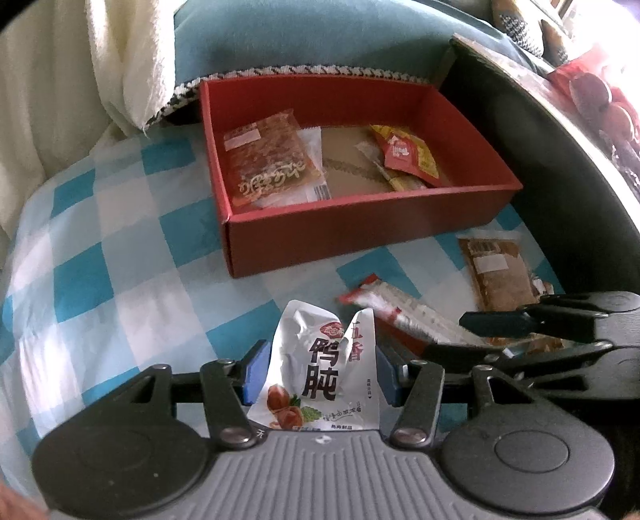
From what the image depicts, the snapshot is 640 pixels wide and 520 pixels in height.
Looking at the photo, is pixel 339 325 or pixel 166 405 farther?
pixel 339 325

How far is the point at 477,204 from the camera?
24.6cm

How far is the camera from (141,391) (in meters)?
0.075

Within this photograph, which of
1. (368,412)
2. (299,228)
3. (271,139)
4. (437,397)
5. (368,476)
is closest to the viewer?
(368,476)

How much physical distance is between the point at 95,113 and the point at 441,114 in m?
0.395

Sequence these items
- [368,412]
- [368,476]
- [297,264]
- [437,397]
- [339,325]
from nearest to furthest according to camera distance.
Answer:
[368,476] → [437,397] → [368,412] → [339,325] → [297,264]

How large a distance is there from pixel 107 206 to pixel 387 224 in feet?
0.798

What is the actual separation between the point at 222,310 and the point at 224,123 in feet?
0.648

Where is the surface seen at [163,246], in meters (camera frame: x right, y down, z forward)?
(-0.125, -0.024, 0.209)

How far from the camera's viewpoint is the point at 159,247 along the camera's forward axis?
0.208 meters

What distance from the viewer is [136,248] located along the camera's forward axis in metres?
0.202

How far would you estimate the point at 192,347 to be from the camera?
0.603 ft

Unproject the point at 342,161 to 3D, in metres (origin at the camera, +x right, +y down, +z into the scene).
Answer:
(0.020, -0.120, 0.292)

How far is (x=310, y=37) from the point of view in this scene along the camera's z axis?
0.226 meters

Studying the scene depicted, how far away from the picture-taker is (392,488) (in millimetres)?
45

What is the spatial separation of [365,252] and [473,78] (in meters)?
0.299

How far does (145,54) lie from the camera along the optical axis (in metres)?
0.152

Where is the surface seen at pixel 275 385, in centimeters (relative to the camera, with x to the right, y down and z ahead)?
(-2.3, 5.2, 13.7)

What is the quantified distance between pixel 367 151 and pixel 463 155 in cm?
11.4

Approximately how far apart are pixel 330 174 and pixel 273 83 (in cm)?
11.4

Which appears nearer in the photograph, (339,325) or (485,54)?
(339,325)

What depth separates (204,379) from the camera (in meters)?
0.085

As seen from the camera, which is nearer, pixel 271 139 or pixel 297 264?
pixel 297 264
